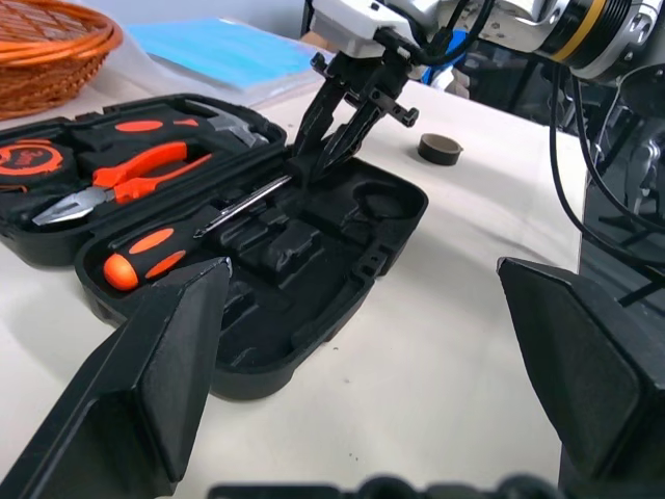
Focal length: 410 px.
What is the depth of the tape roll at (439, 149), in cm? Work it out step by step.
True size ≈ 4.8 cm
Edge pixels: (418, 143), (459, 156)
Apparent size = √((459 - 418)² + (156 - 143)²) = 43 px
Depth = focal length · true size / apparent size = 410 · 4.8 / 43 = 45.8 cm
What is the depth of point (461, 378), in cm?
23.5
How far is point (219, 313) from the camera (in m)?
0.093
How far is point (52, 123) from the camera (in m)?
0.304
